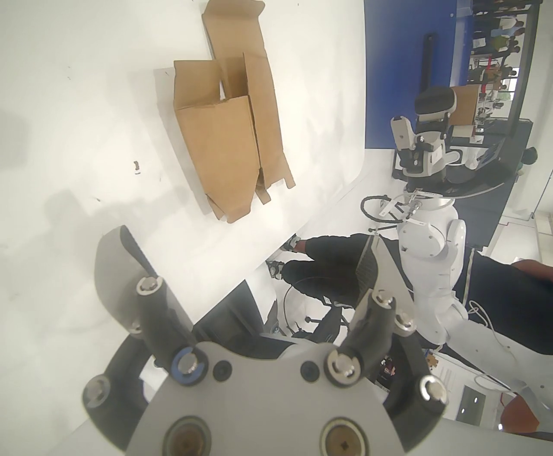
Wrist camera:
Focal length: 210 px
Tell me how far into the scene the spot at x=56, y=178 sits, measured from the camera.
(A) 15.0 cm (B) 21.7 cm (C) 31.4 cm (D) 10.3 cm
(A)
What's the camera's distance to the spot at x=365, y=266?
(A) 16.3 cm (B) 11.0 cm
(B)
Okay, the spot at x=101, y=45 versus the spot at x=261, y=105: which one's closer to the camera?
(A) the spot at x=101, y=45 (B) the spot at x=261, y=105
(A)
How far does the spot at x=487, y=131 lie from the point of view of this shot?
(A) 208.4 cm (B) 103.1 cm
(A)
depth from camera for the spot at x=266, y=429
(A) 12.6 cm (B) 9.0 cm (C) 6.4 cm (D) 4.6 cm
(D)
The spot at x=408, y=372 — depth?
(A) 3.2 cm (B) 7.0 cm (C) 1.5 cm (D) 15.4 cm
(B)
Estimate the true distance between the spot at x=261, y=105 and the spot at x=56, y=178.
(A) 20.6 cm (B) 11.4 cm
(A)
